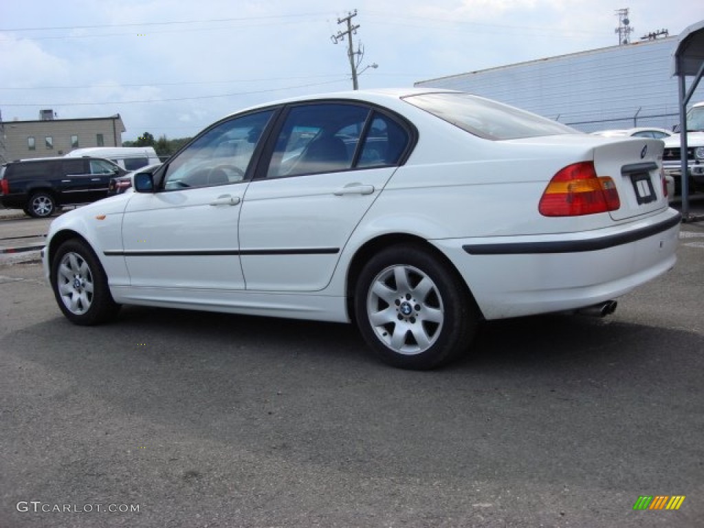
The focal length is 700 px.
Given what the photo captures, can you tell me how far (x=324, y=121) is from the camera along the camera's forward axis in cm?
451

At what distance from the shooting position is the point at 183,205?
4.99 meters

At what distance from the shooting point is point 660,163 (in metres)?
4.39

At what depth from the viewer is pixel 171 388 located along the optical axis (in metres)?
4.16

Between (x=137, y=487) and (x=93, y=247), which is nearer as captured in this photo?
(x=137, y=487)

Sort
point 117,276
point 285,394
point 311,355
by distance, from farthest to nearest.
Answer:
point 117,276, point 311,355, point 285,394

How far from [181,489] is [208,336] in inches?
97.9

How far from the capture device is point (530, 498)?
8.67 feet

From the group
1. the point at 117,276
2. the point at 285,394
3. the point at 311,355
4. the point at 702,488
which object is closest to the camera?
the point at 702,488

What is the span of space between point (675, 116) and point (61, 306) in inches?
1021

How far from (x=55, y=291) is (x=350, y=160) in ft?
10.5

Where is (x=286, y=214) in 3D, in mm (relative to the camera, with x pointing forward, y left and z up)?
(4395, 411, 308)

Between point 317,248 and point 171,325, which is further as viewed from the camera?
point 171,325

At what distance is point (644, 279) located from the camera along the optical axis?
389cm

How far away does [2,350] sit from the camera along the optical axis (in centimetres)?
523

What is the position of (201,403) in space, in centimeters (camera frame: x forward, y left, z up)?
(388, 83, -77)

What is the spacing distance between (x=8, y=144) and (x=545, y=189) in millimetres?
70069

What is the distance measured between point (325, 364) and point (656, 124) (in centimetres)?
2797

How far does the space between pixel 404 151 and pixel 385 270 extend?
69 centimetres

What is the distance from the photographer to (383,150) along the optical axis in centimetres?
414

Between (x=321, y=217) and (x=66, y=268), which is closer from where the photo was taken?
(x=321, y=217)

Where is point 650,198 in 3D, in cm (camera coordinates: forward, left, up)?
(411, -174, 38)

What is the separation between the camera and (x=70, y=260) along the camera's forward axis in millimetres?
5848
